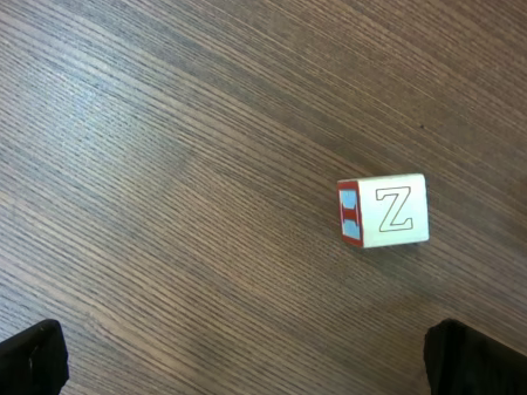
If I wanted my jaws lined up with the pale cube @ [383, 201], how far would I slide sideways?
right: 56mm
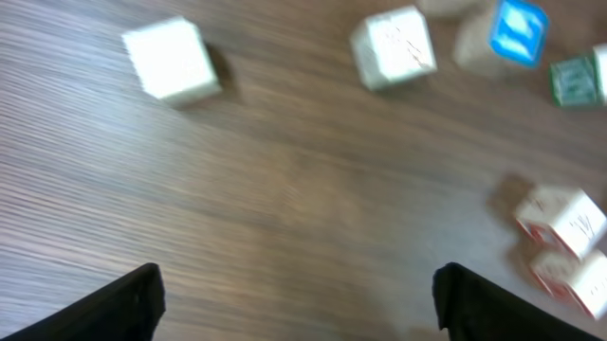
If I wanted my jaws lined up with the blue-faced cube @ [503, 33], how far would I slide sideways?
right: 111mm
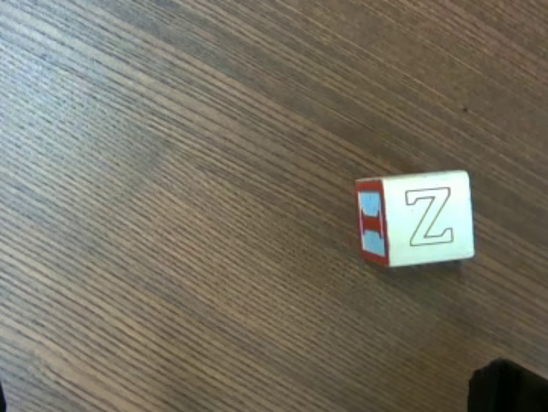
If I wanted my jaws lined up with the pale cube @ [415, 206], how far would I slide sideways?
right: 56mm
